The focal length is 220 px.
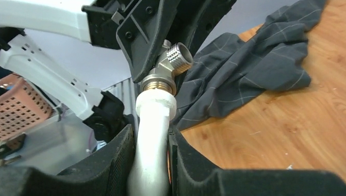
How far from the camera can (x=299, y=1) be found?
680 millimetres

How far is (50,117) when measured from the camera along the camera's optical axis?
808 millimetres

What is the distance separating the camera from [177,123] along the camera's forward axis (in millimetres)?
524

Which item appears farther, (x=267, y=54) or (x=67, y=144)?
(x=67, y=144)

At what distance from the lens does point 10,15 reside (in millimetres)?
318

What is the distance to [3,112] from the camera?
72.7 cm

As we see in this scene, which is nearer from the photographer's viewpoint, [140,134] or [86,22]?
[140,134]

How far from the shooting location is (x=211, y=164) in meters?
0.085

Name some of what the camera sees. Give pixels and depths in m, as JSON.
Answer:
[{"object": "tap", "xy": [153, 113], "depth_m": 0.134}]

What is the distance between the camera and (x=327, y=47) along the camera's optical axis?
22.05 inches

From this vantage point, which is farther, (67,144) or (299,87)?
(67,144)

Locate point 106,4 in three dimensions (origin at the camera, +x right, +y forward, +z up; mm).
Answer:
(-93, 302, 128)

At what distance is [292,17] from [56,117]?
2.763 ft

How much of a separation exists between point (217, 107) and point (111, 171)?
0.441 m

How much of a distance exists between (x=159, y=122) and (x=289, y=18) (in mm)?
667

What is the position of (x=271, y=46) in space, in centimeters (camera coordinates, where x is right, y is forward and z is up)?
(24.6, 57.3, 12.9)

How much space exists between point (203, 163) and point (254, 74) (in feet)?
1.542

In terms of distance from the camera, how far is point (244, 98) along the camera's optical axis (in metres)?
0.526
